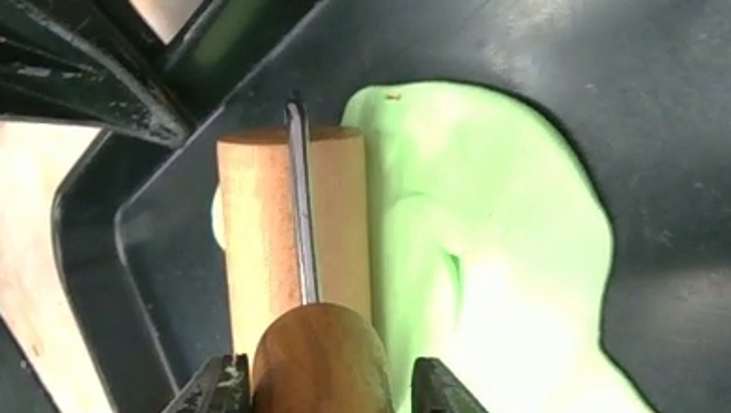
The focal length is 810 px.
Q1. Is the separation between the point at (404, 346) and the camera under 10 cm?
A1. no

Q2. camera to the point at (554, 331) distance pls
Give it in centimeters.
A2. 20.1 cm

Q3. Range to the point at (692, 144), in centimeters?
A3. 16.8 cm

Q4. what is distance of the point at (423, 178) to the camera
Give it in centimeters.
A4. 21.8 cm

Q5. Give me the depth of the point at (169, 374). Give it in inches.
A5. 14.0 in

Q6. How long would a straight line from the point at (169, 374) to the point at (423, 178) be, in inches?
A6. 7.5 in

